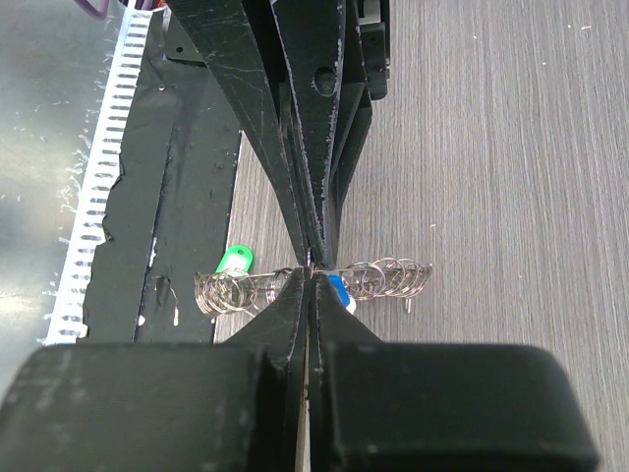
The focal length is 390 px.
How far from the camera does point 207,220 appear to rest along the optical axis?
324 millimetres

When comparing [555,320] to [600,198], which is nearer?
[555,320]

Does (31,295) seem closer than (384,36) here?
No

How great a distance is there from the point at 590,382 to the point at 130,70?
47.9cm

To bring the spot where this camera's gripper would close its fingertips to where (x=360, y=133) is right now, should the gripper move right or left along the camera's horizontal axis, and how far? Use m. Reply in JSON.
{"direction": "right", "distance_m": 0.023}

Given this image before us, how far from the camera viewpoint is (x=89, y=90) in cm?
34.5

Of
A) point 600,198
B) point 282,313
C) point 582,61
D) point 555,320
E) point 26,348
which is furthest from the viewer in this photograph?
point 582,61

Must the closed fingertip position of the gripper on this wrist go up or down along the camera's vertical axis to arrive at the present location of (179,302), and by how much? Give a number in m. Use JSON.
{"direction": "down", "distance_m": 0.036}

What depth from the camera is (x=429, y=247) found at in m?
0.327

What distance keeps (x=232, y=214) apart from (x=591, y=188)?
323mm

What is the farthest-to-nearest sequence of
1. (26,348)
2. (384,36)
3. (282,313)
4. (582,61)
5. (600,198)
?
(582,61), (600,198), (26,348), (384,36), (282,313)

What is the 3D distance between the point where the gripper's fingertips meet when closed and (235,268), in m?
0.165

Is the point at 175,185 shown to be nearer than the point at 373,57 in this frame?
No

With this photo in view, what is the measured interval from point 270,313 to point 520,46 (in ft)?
1.347

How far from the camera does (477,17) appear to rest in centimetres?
38.6

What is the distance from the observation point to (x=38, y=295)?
30.2 cm

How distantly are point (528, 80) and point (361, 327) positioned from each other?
0.384m

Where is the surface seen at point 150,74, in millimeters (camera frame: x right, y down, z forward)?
(-152, -148, 351)

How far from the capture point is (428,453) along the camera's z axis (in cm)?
2.9

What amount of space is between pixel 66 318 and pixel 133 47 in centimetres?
24.9

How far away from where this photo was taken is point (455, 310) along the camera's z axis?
31.6 centimetres

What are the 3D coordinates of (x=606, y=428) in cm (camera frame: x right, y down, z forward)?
(22.8, 15.1, 29.9)

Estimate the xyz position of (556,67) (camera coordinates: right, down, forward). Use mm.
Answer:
(238, -166, 376)

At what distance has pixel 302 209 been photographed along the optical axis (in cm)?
15.4

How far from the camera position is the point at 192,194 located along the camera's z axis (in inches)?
12.92

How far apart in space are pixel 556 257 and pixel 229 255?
0.915 feet

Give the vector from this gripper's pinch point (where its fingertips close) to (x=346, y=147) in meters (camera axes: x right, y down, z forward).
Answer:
(0.017, -0.058, 0.029)
